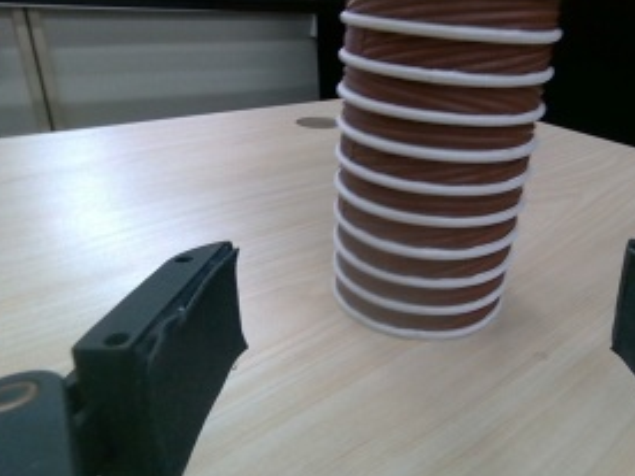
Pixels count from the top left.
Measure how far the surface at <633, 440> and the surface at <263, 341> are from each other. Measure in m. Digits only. 0.150
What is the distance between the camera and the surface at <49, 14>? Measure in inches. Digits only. 53.8
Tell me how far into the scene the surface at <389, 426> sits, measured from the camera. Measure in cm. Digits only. 17.7
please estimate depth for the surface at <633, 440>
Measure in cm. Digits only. 16.7
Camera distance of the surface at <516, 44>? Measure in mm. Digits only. 167
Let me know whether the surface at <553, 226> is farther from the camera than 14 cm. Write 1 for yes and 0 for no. 1
